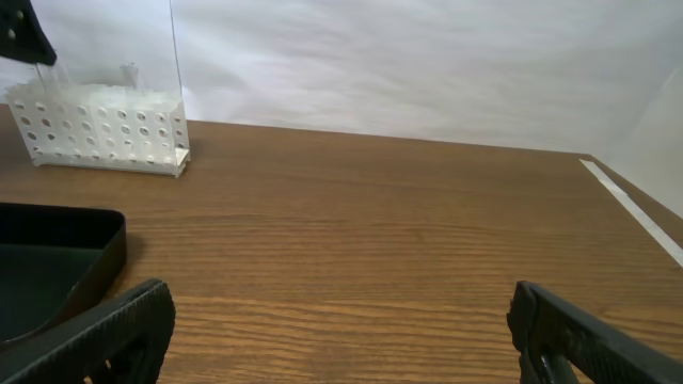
(1) Please estimate how far the white perforated rack seen at column 93, row 126 lies ahead of the gripper tips along its pointing axis.
1: 65.9 cm
2: 30.1 cm
3: 6.3 cm
4: 13.8 cm
Solution: 2
(2) Estimate the distance between the fingertips and the black tray seen at column 62, row 241.
1: 19.8 cm
2: 34.3 cm
Solution: 2
(3) how far left or right do the fingers have to go to be in line with the white perforated rack seen at column 93, row 126
1: 31.5 cm left
2: 31.5 cm right
Solution: 1
